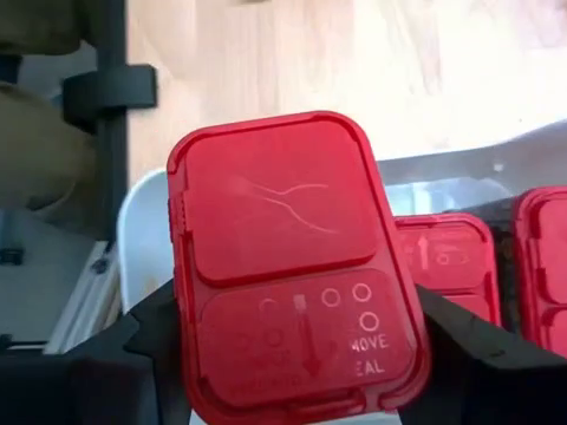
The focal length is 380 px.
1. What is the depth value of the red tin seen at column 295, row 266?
Roughly 76 mm.
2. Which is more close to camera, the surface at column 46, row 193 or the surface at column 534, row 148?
The surface at column 534, row 148.
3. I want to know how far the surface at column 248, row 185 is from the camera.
Roughly 82 mm.
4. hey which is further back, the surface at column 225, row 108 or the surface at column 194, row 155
The surface at column 225, row 108.
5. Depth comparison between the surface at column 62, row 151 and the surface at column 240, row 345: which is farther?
The surface at column 62, row 151.
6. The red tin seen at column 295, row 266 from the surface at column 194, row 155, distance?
Roughly 34 mm.
